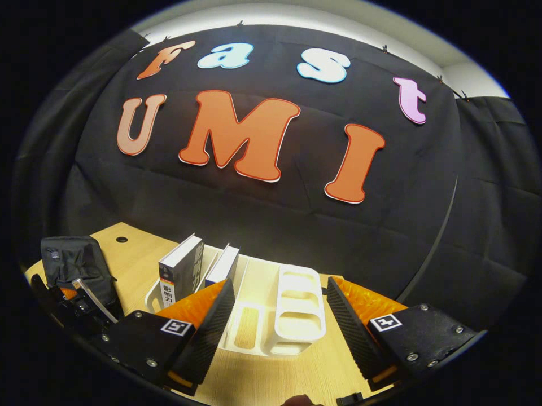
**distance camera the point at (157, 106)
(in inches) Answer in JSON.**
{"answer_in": 19.9}

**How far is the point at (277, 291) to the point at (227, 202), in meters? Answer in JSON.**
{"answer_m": 0.375}

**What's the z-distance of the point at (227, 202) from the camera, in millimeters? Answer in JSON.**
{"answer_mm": 595}

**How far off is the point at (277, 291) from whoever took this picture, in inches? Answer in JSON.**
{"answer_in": 12.6}

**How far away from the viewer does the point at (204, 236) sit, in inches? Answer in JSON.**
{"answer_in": 25.6}

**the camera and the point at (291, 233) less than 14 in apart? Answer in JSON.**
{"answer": false}

